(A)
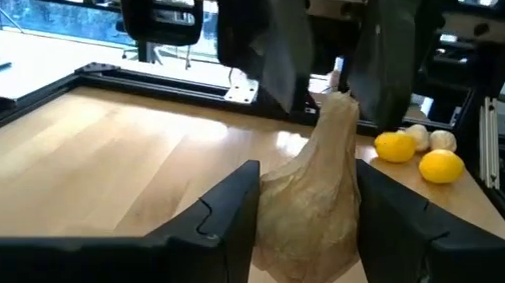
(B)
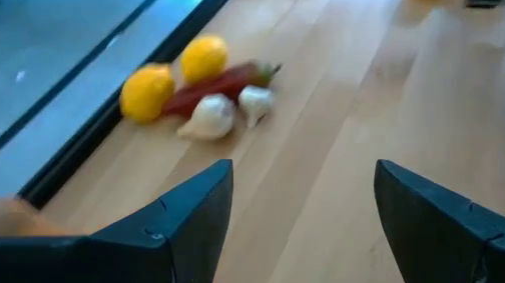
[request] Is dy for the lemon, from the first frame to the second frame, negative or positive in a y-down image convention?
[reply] Negative
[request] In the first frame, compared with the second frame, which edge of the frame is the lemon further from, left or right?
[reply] Left
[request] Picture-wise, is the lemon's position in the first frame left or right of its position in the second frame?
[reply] Right
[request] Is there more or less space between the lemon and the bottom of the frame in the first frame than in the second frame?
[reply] Less
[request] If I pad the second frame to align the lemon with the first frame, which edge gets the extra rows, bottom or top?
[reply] Top
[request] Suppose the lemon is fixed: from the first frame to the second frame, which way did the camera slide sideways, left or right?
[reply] Right
